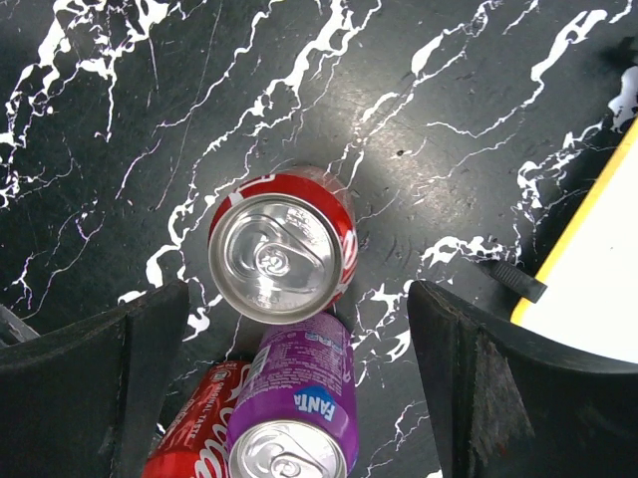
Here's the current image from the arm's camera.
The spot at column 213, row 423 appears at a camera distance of 0.22 m.
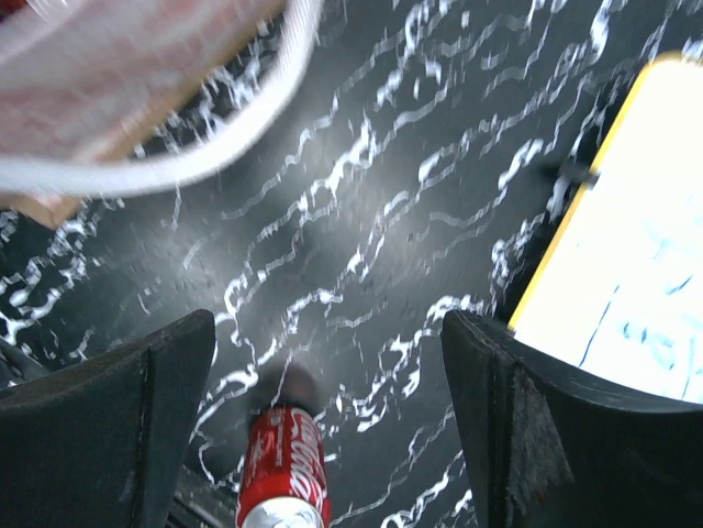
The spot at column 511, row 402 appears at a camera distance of 0.09 m.
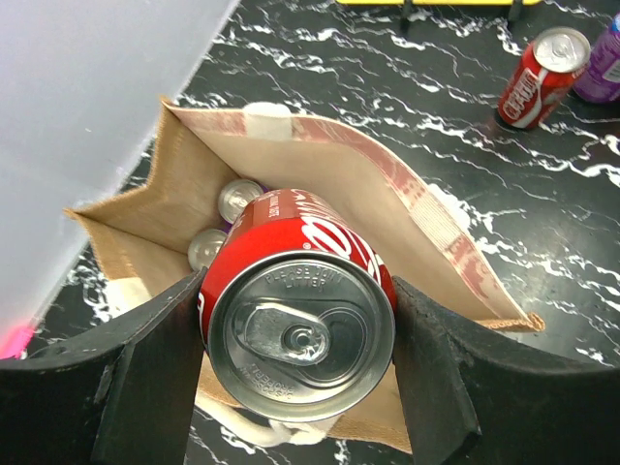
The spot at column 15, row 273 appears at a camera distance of 0.54 m.
